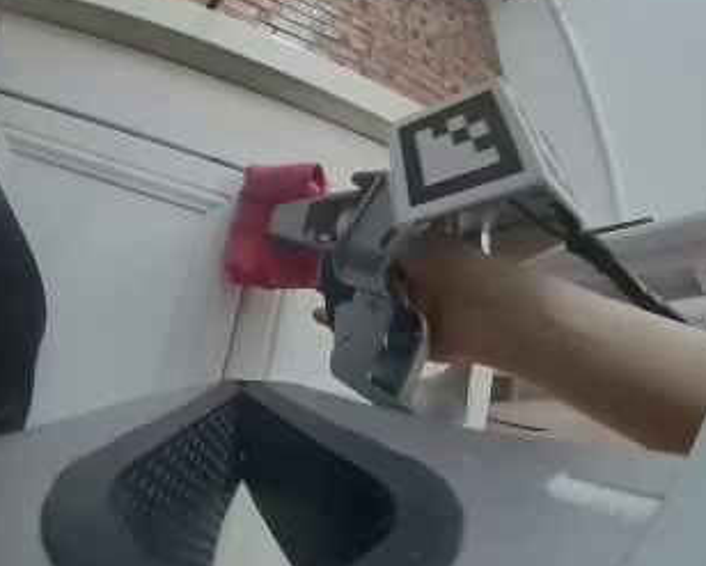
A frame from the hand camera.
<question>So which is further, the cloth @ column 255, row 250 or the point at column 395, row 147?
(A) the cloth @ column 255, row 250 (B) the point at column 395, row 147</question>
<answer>(A)</answer>
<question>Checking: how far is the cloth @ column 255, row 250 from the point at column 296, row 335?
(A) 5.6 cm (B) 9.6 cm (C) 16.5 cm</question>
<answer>(B)</answer>
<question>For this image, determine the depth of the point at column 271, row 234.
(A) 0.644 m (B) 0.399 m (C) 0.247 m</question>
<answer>(C)</answer>
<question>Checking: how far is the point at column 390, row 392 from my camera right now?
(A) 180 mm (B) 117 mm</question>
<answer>(A)</answer>
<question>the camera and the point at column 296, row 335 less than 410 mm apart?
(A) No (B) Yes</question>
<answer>(B)</answer>
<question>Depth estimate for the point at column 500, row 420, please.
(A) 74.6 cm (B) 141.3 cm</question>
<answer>(A)</answer>
